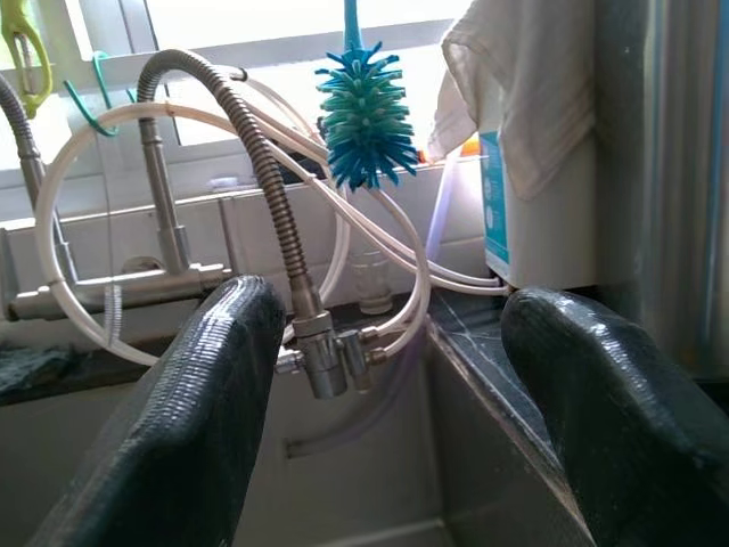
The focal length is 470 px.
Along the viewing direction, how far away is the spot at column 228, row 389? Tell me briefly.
Close to 6.6 cm.
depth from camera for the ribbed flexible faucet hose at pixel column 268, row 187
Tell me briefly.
Roughly 27.0 cm from the viewpoint.
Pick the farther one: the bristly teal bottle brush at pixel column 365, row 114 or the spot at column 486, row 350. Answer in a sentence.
That's the spot at column 486, row 350.
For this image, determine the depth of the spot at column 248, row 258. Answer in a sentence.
It's about 41.9 cm away.
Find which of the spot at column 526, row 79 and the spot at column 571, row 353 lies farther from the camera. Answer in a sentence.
The spot at column 526, row 79 is the more distant one.
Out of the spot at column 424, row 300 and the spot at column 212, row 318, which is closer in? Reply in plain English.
The spot at column 212, row 318, by the look of it.
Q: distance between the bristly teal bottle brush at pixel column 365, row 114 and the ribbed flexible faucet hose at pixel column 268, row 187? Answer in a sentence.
The distance is about 7.4 cm.
